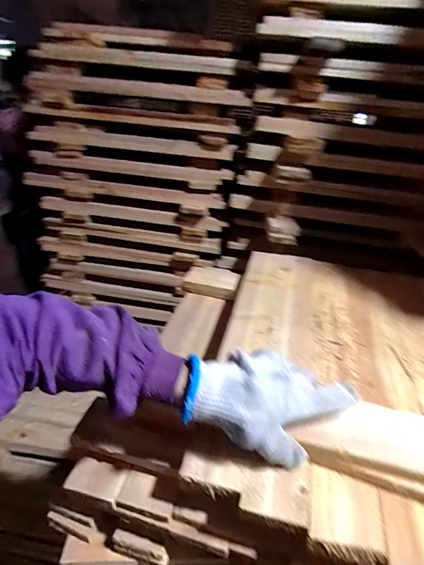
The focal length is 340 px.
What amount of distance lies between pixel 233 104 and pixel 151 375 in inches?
26.65

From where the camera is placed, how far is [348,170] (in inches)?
29.77

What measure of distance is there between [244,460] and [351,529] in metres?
0.10

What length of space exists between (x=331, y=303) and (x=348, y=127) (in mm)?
486

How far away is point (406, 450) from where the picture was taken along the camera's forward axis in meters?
0.31

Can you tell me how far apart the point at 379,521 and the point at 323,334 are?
9.61 inches

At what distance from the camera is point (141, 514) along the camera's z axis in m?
0.36

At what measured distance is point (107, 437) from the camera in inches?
15.47

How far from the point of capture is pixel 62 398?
0.83 metres

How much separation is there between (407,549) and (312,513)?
0.247ft

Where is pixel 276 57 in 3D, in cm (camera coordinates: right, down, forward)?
(13.0, -45.0, 68.1)

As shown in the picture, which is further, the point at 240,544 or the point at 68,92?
the point at 68,92

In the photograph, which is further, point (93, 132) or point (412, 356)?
point (93, 132)

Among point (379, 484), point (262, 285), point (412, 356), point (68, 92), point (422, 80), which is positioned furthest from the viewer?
point (68, 92)

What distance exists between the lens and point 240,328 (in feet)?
1.67

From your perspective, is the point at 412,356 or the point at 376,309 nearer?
the point at 412,356

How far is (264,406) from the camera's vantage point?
298 millimetres

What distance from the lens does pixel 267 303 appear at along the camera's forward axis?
1.835ft

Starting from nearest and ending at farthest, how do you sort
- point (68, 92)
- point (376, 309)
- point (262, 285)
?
1. point (376, 309)
2. point (262, 285)
3. point (68, 92)

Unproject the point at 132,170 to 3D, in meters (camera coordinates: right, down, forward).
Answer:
(-0.196, -0.279, 0.845)

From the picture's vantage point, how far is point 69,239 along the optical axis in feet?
3.08

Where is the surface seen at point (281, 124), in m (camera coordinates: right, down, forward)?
(0.162, -0.371, 0.798)

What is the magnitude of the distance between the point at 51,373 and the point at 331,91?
752mm
